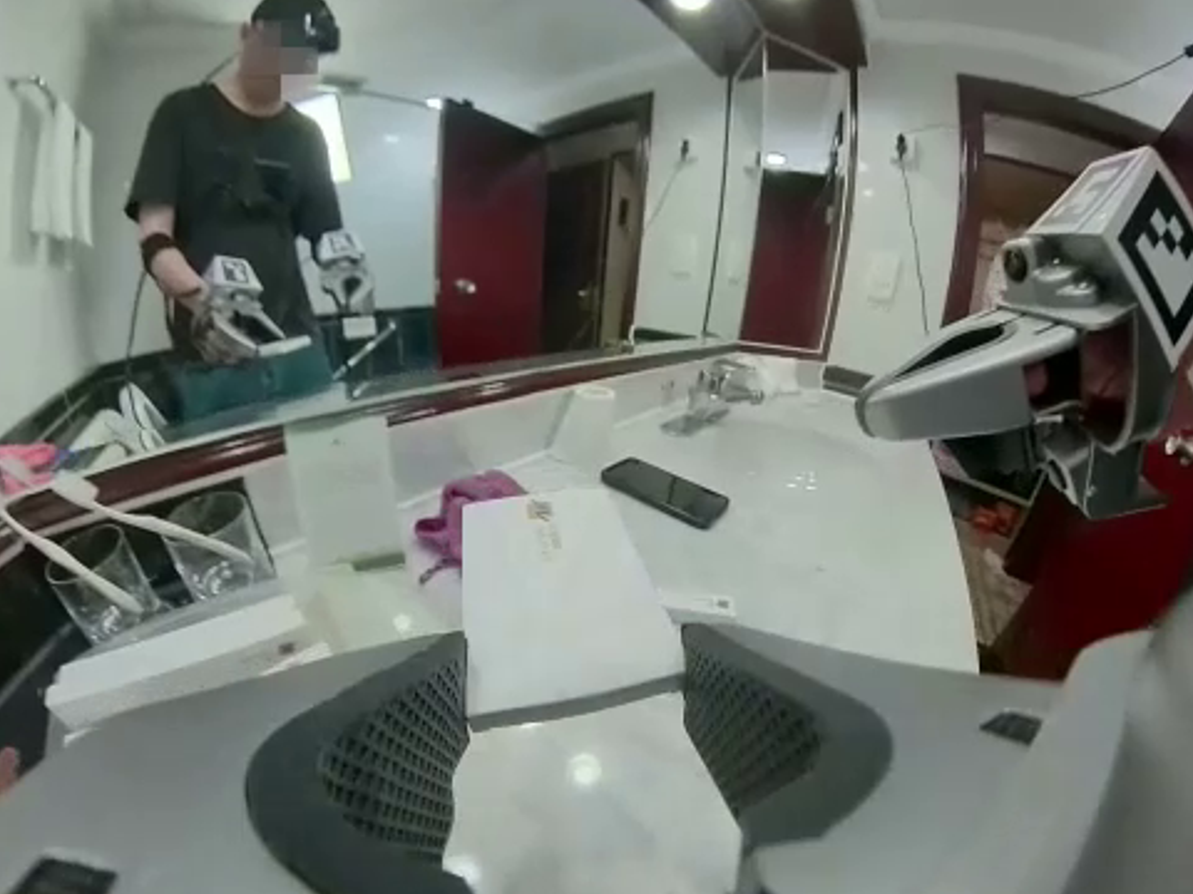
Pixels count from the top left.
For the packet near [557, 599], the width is 6.4 cm.
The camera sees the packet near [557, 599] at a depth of 11.7 cm.
